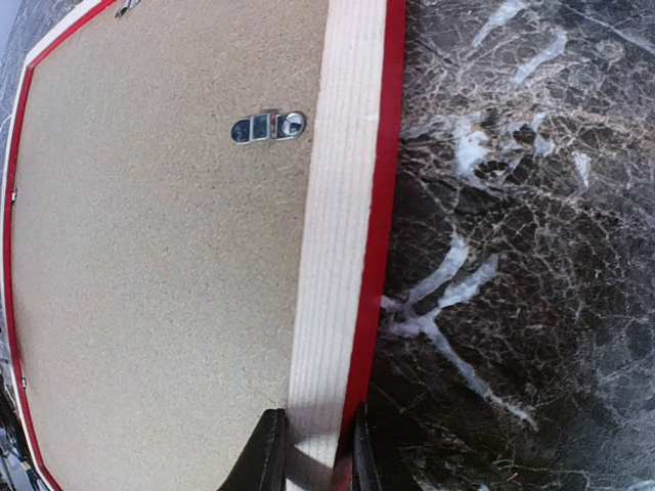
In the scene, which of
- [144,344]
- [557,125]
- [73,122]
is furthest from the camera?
[73,122]

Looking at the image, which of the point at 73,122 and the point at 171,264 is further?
the point at 73,122

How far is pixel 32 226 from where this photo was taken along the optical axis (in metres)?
0.19

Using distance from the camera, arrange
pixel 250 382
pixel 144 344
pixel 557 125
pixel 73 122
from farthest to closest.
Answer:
pixel 73 122
pixel 144 344
pixel 250 382
pixel 557 125

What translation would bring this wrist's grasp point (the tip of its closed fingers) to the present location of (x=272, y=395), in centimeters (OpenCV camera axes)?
(-1.5, -0.6, 0.8)

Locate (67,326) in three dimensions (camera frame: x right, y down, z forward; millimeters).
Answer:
(-147, 47, 165)

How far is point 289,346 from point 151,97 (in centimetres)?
11.0

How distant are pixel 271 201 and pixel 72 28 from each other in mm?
222

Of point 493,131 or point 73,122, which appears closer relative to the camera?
point 493,131

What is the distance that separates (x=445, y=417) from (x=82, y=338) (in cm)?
17.7

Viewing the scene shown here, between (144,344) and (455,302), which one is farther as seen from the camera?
(144,344)

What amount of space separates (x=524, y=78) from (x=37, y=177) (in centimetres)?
27.6

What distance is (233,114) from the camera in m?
0.10

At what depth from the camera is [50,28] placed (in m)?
0.23

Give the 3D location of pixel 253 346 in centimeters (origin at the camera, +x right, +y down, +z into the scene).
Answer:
(-2.0, 3.1, 10.4)

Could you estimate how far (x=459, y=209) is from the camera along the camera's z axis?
0.279ft

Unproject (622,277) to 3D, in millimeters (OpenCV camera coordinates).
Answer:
(77, 8, 65)

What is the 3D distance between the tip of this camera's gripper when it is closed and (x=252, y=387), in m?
0.03

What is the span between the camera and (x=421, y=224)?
0.09 m

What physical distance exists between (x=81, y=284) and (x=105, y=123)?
8.3 cm

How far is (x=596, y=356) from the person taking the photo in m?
0.07

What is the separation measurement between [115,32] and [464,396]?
0.729ft

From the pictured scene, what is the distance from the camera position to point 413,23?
0.09m

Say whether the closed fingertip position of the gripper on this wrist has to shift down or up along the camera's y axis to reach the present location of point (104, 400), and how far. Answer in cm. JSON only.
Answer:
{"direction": "down", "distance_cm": 2.9}

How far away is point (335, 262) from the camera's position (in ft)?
0.27

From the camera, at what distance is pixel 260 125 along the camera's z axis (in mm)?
100

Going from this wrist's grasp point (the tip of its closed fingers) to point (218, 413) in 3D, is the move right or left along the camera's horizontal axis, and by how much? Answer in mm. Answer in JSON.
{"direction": "left", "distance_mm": 36}
